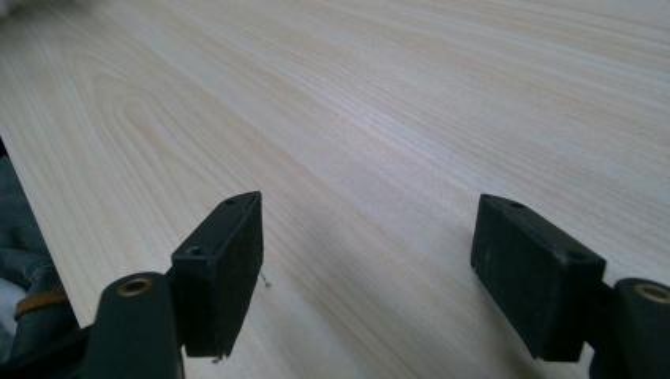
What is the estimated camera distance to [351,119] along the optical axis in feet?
0.478

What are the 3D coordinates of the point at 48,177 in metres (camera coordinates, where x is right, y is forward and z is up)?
(-0.158, 0.189, 0.007)

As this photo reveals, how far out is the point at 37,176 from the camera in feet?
0.632

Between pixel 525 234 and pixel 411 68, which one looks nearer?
pixel 525 234

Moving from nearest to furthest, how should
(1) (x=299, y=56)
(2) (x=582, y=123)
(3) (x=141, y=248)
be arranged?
(2) (x=582, y=123)
(3) (x=141, y=248)
(1) (x=299, y=56)

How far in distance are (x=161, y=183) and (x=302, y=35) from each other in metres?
0.104

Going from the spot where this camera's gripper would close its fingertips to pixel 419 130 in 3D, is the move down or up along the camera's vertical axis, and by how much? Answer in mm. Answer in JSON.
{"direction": "up", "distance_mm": 32}

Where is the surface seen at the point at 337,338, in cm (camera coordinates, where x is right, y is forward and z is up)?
(0.1, 10.8, -4.7)

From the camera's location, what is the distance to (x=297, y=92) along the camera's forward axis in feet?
0.532

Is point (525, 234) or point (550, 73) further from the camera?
point (550, 73)

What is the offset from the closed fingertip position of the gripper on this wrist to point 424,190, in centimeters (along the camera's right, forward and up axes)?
(2.3, 0.9, 0.8)

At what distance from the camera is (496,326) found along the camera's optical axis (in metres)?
0.097

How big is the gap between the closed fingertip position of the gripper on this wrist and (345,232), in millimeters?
14

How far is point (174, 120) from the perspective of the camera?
7.08 inches

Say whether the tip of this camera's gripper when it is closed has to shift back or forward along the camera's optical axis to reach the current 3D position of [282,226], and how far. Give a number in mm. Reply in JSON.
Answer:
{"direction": "forward", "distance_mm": 20}

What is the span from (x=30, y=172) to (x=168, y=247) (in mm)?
123

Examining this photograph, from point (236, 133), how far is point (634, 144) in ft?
0.498

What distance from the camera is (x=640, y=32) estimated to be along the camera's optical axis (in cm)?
12.5

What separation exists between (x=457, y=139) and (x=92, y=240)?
0.545 feet

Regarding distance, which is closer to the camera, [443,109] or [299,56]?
[443,109]

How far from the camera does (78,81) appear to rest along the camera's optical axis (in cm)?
22.8

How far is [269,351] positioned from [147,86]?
170mm

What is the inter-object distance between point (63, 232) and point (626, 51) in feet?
0.824

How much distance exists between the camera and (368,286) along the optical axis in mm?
112

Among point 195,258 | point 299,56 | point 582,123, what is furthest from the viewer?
point 299,56

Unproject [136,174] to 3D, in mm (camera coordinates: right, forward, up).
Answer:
(-98, 170, 8)

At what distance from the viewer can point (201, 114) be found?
175 millimetres
